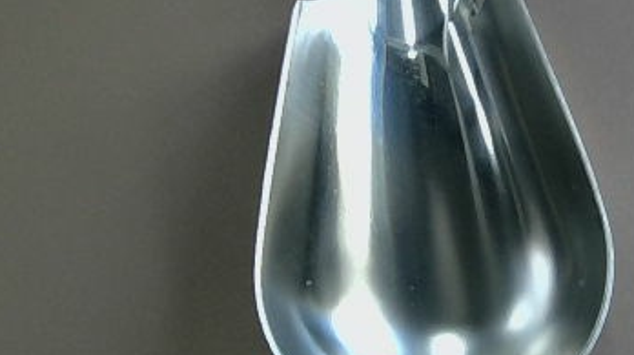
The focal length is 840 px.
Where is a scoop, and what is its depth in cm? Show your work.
Position in the image: (436, 248)
Edges: (259, 308), (605, 308)
Size in pixels = 605 - 259 = 346 px
Actual size ≈ 9.3 cm
Depth = focal length × actual size / size in pixels = 840 × 9.3 / 346 = 22.6 cm
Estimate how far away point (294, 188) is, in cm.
24.9
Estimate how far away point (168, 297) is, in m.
0.273
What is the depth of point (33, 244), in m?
0.278
